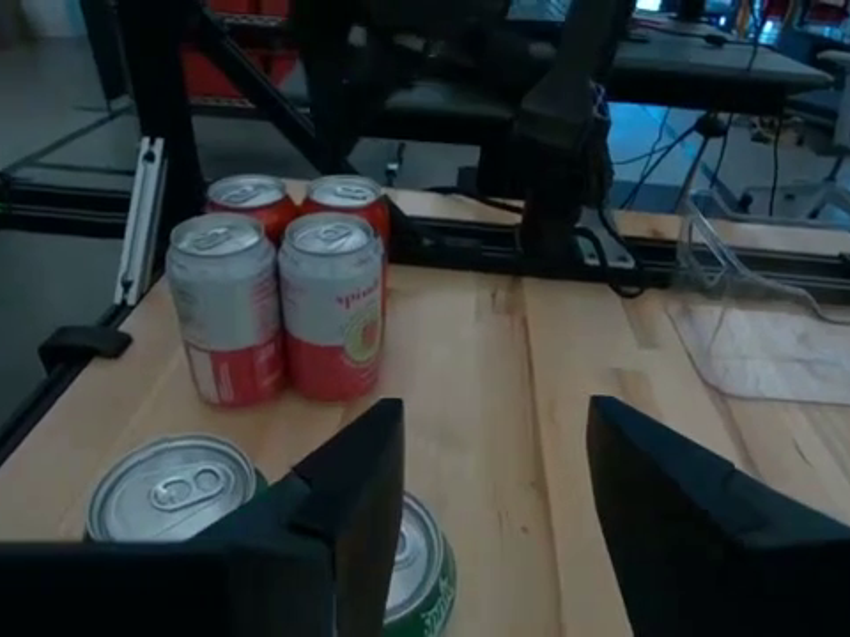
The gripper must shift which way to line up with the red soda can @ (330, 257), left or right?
left

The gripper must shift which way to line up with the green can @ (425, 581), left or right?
left

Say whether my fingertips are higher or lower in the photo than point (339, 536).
higher

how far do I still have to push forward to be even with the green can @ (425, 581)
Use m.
0.044m

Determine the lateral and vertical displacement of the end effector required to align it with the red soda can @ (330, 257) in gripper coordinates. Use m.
0.071m left, 0.030m down

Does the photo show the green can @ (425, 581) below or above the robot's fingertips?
below

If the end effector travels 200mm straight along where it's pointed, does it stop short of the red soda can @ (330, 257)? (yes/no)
yes

